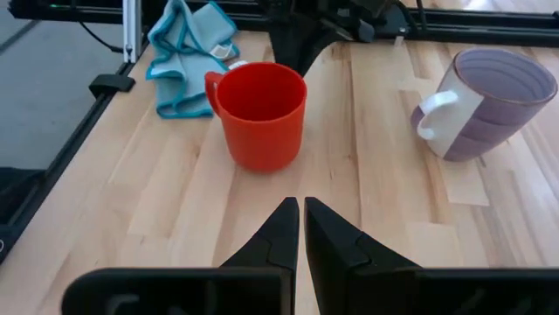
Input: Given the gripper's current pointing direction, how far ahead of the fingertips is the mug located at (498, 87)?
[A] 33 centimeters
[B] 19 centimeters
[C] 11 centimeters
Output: B
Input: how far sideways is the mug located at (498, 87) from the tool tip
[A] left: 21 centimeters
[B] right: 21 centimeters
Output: B
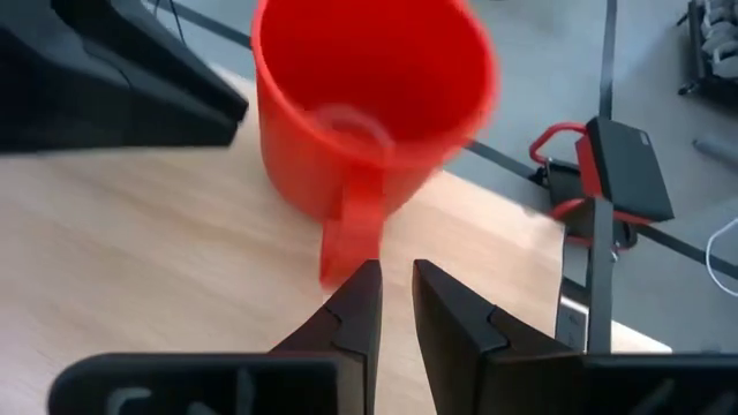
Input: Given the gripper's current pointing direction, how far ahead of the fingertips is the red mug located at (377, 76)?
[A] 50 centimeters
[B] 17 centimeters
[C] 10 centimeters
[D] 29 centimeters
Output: C
